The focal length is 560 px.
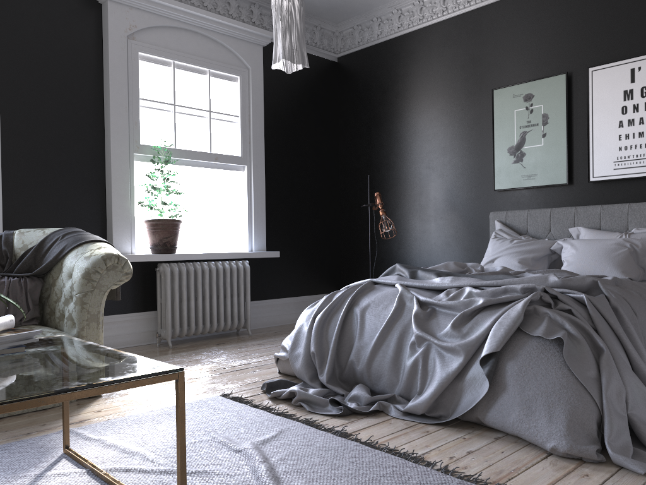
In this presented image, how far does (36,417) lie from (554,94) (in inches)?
202

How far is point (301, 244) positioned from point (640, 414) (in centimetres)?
491

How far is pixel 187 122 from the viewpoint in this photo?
19.4 ft

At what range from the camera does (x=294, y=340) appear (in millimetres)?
3898

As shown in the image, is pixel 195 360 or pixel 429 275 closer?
pixel 429 275

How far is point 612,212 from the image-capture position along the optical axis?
4.99 m

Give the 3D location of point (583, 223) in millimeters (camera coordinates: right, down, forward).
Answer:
(2401, -281, 5161)

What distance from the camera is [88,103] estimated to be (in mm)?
5280

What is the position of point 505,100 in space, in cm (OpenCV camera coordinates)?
(190, -160, 582)

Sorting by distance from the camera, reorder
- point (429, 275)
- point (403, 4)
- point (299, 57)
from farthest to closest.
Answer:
point (403, 4)
point (429, 275)
point (299, 57)

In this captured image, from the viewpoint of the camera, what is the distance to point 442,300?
11.2 feet

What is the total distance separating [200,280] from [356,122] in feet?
10.3

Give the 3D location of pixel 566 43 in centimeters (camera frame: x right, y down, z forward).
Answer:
(236, -203, 540)

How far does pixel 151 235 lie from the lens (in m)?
5.51

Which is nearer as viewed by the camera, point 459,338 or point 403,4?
point 459,338

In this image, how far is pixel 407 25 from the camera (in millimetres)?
6700

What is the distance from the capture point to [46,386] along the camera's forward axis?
1647mm

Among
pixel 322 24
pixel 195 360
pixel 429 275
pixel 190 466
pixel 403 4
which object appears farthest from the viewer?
pixel 322 24

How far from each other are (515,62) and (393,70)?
1631mm

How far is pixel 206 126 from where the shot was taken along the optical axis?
608 cm

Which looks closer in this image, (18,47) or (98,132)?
(18,47)

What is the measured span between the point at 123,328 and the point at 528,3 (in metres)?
5.20

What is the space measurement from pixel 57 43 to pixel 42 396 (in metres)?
4.51
